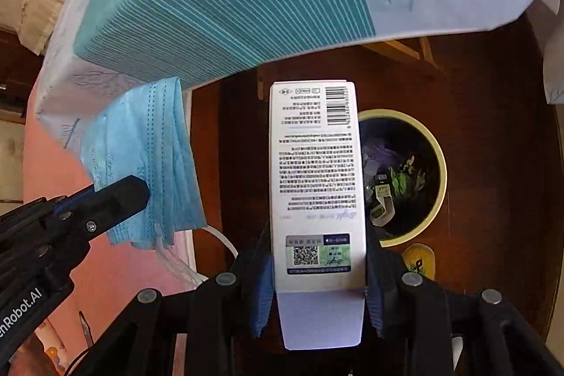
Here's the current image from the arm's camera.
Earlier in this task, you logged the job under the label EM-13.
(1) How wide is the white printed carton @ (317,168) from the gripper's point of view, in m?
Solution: The white printed carton @ (317,168): about 0.037 m.
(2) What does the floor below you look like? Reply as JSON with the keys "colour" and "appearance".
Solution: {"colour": "dark reddish brown", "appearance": "wood-like"}
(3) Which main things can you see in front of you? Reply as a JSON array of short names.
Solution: ["white printed carton", "blue face mask", "round bin", "teal striped item"]
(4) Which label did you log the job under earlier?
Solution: I logged the job under the label EM-13.
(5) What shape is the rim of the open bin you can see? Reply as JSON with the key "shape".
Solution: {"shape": "round"}
